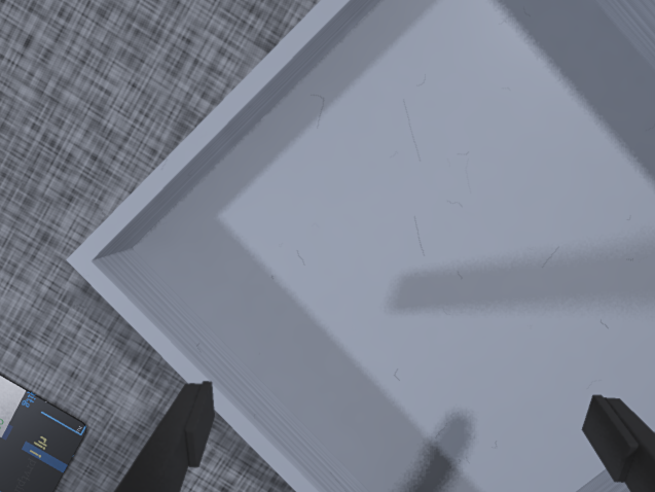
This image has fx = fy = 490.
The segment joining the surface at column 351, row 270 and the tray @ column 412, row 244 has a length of 2.2 cm.
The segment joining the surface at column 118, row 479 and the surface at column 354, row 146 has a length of 14.8 cm.
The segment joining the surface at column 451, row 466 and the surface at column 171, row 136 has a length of 14.8 cm.
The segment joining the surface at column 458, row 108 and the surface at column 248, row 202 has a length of 7.4 cm.
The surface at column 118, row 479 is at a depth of 18.0 cm.
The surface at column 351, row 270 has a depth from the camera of 16.2 cm.
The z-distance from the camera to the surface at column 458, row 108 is 15.3 cm.
